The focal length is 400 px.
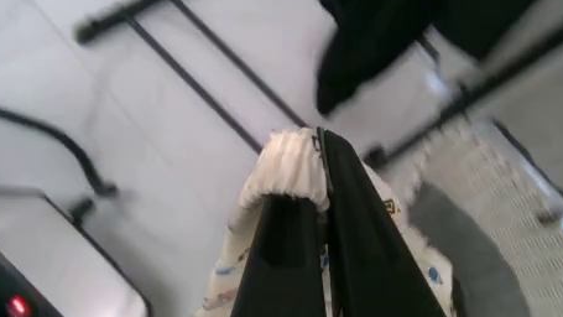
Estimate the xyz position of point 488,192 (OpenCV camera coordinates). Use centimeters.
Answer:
(36.4, 6.0, 70.9)

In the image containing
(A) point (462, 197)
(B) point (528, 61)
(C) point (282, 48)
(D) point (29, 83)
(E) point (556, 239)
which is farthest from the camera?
(C) point (282, 48)

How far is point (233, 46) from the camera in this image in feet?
3.648

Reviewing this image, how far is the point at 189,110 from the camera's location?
1003 millimetres

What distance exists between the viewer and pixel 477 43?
33.2 centimetres

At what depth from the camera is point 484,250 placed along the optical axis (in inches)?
30.52

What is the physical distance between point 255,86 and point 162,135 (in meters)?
0.287

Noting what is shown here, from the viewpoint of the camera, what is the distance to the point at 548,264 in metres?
0.669

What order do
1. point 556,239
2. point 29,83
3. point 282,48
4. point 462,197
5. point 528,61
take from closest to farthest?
point 528,61, point 556,239, point 462,197, point 29,83, point 282,48

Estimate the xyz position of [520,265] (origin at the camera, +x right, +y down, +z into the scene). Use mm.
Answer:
(429, 192, 721)

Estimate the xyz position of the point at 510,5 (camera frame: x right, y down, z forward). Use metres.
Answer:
(0.172, -0.115, 0.300)

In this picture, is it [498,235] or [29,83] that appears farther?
[29,83]

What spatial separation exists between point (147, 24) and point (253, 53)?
0.289 metres

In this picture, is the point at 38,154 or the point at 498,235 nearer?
the point at 498,235

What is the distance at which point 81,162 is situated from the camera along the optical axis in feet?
2.876

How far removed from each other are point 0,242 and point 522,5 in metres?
0.680

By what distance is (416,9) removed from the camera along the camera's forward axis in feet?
1.502

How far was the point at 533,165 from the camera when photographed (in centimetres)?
131.7

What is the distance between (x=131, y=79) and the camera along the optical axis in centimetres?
98.1

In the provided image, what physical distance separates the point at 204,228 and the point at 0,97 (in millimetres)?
533

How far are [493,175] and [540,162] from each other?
776mm

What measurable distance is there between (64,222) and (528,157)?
53.19 inches

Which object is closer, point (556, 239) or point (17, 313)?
point (17, 313)
